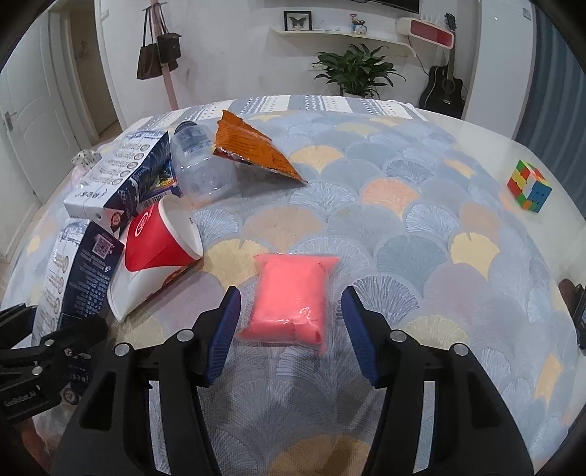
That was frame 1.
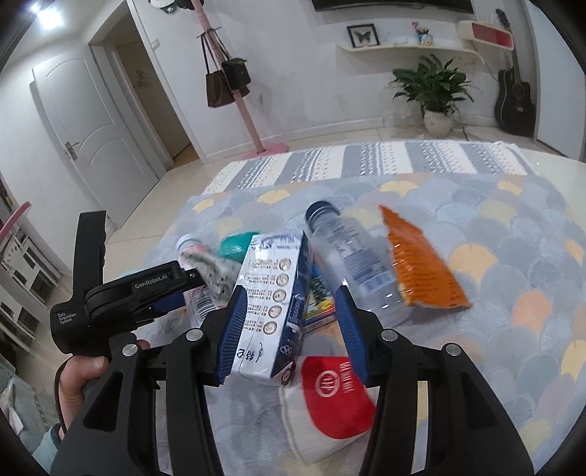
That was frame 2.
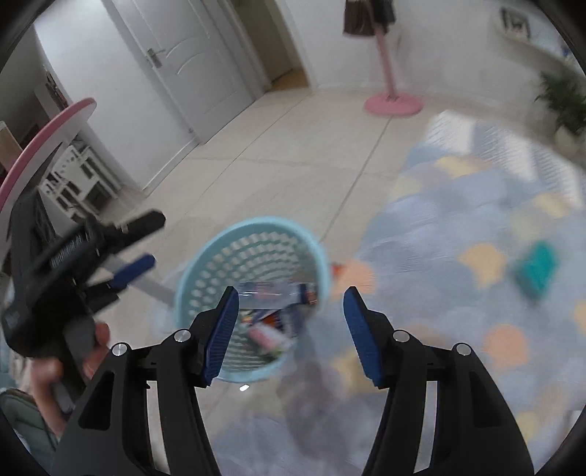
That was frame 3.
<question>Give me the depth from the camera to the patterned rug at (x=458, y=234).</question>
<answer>18.4 centimeters</answer>
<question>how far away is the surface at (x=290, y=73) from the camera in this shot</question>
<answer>239.3 centimeters</answer>
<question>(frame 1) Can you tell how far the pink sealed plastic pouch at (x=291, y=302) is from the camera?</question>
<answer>11.2 centimeters</answer>
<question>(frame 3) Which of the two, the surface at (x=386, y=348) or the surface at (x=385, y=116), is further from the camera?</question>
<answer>the surface at (x=385, y=116)</answer>
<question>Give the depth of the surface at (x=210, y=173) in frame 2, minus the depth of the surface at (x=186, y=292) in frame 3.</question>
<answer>132.3 centimeters</answer>
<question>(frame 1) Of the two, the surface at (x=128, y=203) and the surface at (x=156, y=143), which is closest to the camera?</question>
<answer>the surface at (x=128, y=203)</answer>
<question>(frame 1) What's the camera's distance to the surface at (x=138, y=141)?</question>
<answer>18.4 centimeters</answer>
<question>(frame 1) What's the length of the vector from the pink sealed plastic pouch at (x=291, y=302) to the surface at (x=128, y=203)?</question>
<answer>15.5 centimeters</answer>
